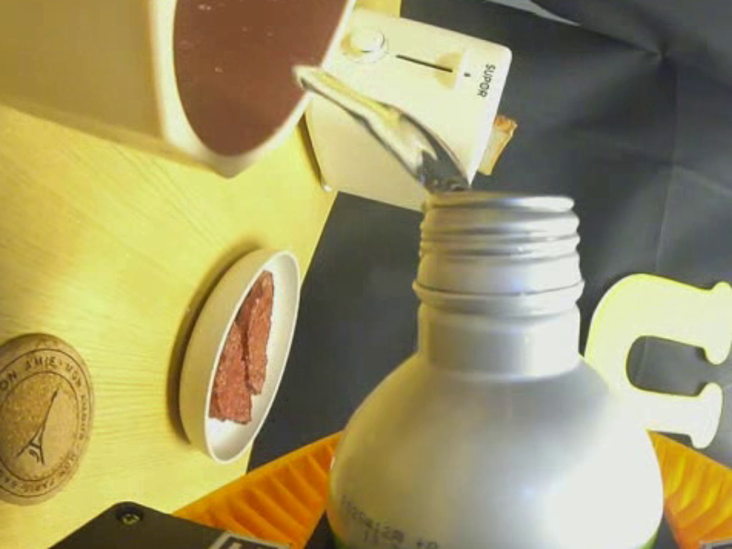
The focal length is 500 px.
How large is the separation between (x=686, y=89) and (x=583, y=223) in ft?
1.359

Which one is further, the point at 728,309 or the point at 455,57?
the point at 728,309

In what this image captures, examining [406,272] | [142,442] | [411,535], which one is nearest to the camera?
[411,535]

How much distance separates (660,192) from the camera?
0.715m

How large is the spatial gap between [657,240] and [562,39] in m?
0.453

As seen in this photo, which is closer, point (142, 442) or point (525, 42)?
point (142, 442)

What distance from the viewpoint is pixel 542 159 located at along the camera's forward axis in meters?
0.724

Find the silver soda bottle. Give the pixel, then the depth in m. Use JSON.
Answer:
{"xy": [495, 457], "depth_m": 0.073}

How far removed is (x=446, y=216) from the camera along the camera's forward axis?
8.4 cm

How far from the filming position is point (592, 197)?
71.3cm

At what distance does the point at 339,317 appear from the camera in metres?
0.672

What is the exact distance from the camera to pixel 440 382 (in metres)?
0.085

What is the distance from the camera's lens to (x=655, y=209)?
0.709 metres

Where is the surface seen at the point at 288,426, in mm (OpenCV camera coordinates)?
(-113, 232, 648)

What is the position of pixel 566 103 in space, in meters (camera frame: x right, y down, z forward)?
(0.322, -0.325, 0.740)

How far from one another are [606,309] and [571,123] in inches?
13.86

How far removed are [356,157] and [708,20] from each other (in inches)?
28.83

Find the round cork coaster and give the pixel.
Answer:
[26,419]

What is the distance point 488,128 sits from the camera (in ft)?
1.142
